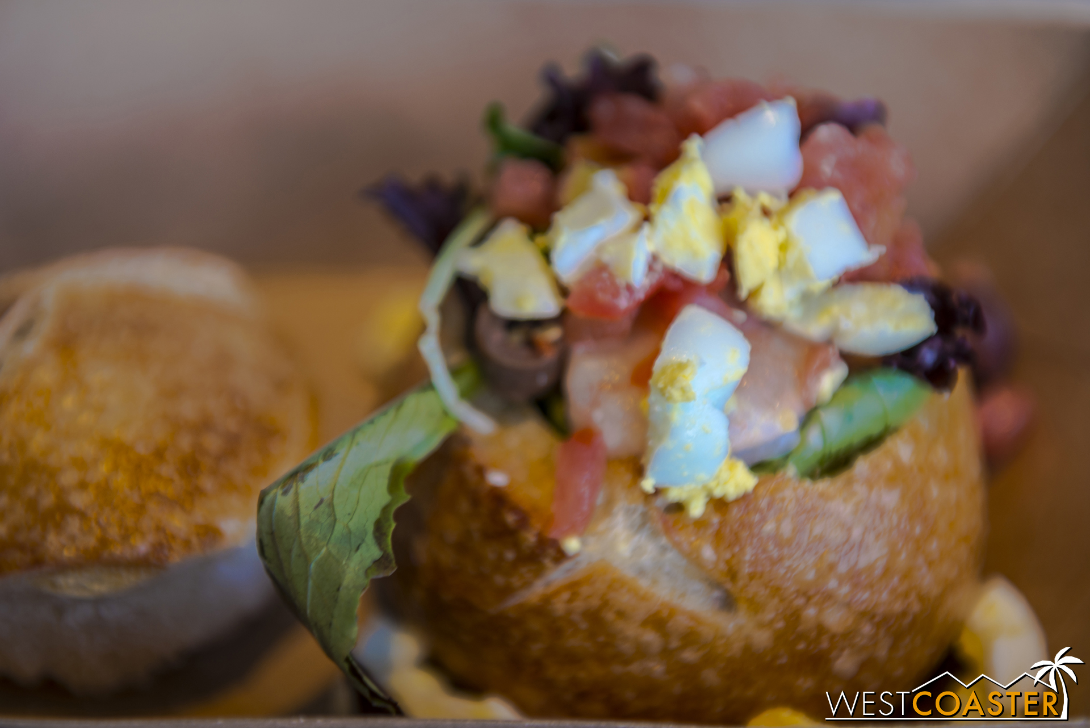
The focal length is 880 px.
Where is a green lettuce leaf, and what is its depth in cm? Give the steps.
Location: (349, 521)
Endpoints: (306, 626), (470, 364)
Span in the image = sqrt((470 - 306)^2 + (626 - 364)^2) = 309 px
True span: about 5.5 cm
Depth = focal length * true span / span in the image = 880 * 5.5 / 309 = 15.7 cm
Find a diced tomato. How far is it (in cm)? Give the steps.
Location: (860, 175)
Endpoints: (817, 126), (900, 219)
Span in the image = sqrt((900 - 817)^2 + (219 - 126)^2) = 125 px
True span: about 2.4 cm
Depth = focal length * true span / span in the image = 880 * 2.4 / 125 = 16.9 cm
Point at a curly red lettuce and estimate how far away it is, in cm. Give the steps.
Location: (587, 90)
Endpoints: (528, 124), (654, 60)
Span in the image = sqrt((654 - 528)^2 + (124 - 60)^2) = 141 px
True span: about 3.2 cm
Depth = focal length * true span / span in the image = 880 * 3.2 / 141 = 20.0 cm
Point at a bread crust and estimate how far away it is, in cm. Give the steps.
Location: (700, 578)
Endpoints: (403, 599), (979, 556)
Span in the image = sqrt((979 - 403)^2 + (599 - 556)^2) = 578 px
True span: about 10.9 cm
Depth = focal length * true span / span in the image = 880 * 10.9 / 578 = 16.6 cm
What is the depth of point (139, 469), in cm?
18.1
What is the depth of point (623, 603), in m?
0.161
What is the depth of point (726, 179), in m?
0.163
